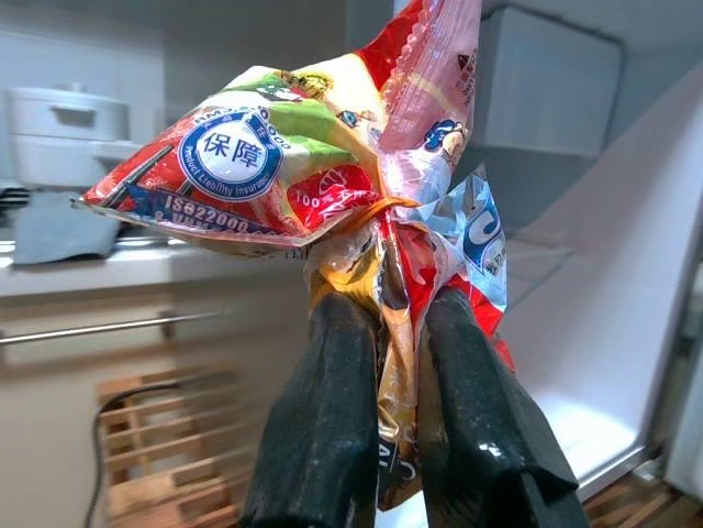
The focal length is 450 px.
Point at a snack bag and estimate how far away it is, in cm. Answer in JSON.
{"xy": [327, 158], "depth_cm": 9.7}
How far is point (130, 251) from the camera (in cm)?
56.3
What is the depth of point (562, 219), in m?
0.506
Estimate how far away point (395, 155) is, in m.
0.110
